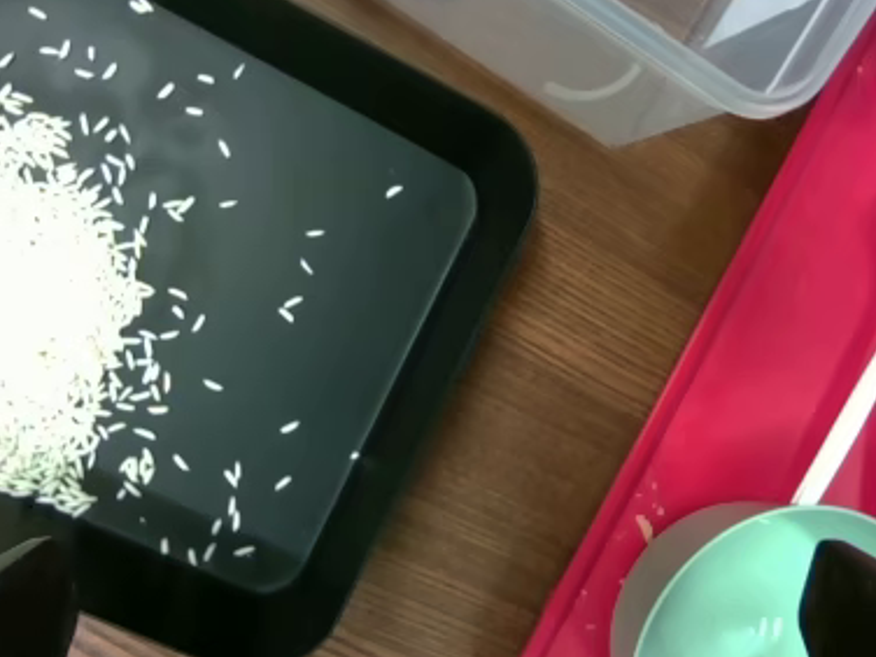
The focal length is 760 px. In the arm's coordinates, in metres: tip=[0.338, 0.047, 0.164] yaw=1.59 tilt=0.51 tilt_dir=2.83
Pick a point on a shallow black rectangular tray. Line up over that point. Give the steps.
Shallow black rectangular tray: at (248, 625)
Spot straight below the gripper: (353, 417)
Error right in the picture ~ -0.034 m
Error up in the picture ~ -0.065 m
Picture right, in the arm's axes = (cos(yaw), sin(yaw)) = (cos(1.59), sin(1.59)) = (-0.019, 1.000)
Picture up, in the arm's axes = (-sin(yaw), cos(yaw)) = (-1.000, -0.019)
Move = error right * picture right + error up * picture up = -0.034 * (-0.019, 1.000) + (-0.065) * (-1.000, -0.019) = (0.066, -0.033) m
Target = tip + move = (0.338, 0.047) + (0.066, -0.033) = (0.404, 0.014) m
Distance to move = sqrt(0.066**2 + (-0.033)**2) = 0.074 m
Lined up before the move (within 0.02 m)? 0.074 >= 0.02, so no
